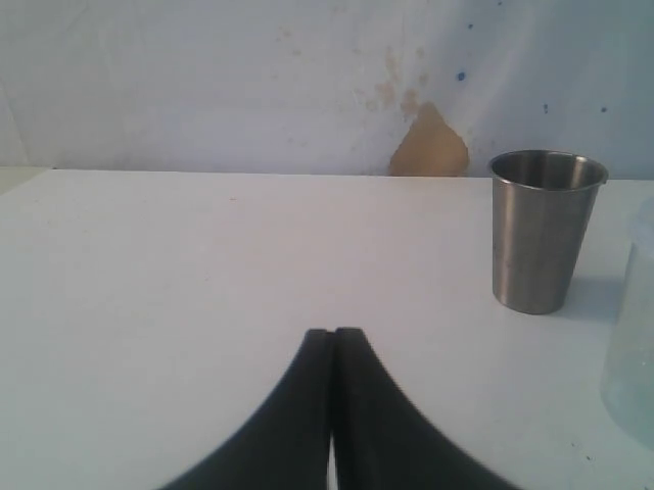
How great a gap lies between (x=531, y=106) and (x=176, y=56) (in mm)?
461

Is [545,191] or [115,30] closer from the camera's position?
[545,191]

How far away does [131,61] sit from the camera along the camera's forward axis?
2.229ft

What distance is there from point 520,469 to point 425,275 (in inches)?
7.88

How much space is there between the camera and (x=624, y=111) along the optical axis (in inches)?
24.52

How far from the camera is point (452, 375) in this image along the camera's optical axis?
37.5cm

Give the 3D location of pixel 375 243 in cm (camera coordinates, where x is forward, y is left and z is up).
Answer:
(54.1, -5.4, -2.3)

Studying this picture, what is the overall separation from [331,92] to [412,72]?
0.106 meters

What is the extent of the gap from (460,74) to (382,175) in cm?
17.2

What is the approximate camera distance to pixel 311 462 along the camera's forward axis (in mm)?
66

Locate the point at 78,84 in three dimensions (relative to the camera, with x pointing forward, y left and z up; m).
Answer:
(0.712, 0.346, 0.194)

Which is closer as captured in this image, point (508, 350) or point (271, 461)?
point (271, 461)

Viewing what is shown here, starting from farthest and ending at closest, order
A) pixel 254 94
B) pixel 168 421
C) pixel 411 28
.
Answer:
pixel 254 94
pixel 411 28
pixel 168 421

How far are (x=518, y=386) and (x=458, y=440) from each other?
0.100m

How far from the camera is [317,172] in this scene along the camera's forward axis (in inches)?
29.09

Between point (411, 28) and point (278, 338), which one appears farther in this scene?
point (411, 28)

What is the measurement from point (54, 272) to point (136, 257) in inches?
3.13

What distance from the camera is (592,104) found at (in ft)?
2.048

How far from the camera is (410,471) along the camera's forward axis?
6.4cm

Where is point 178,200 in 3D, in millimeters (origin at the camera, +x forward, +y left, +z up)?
(659, 192, 29)

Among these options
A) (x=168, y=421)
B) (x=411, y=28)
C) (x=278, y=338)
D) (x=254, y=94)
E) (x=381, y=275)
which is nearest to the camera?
(x=168, y=421)

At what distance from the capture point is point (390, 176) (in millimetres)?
719

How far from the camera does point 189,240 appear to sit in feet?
1.853
